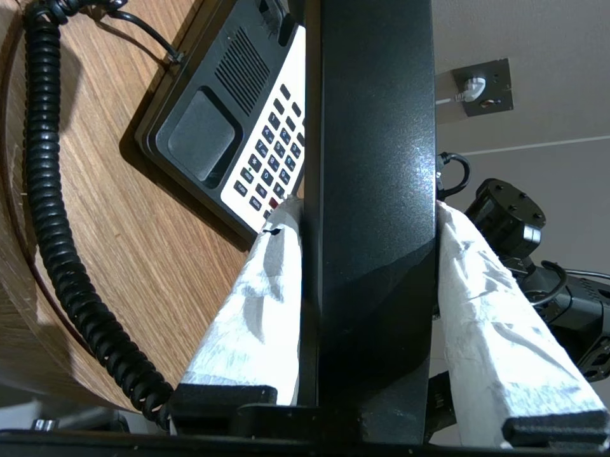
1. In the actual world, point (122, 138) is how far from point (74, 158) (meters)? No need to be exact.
They're about 0.04 meters apart.
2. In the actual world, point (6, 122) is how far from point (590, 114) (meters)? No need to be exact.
They're about 0.92 meters apart.
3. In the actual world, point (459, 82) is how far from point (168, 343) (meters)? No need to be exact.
They're about 0.63 meters apart.
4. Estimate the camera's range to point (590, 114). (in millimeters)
It's about 781 millimeters away.
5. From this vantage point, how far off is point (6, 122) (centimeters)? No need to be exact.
Looks like 23 centimeters.
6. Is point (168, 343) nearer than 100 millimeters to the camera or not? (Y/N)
N
